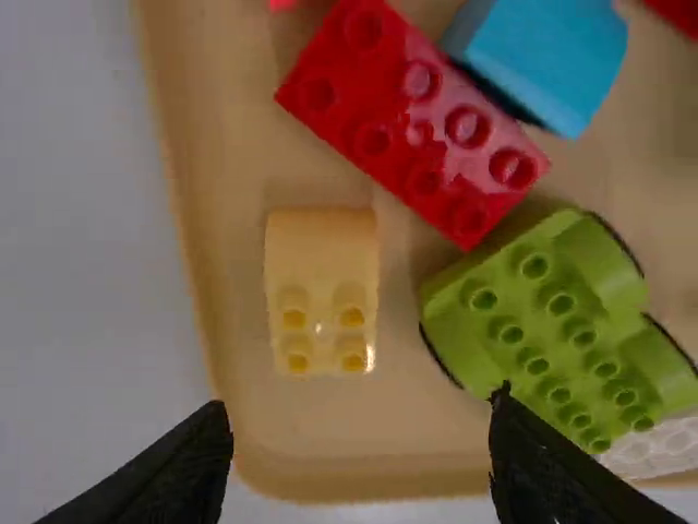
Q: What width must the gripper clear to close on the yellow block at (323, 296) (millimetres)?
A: Around 34 millimetres, I'd say.
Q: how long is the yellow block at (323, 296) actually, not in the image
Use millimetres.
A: Estimated 53 millimetres.
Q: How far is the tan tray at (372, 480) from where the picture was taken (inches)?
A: Roughly 7.3 inches.
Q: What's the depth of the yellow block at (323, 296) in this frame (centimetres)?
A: Approximately 12.6 centimetres.
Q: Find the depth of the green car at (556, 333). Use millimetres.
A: The camera is 130 millimetres from the green car at (556, 333).
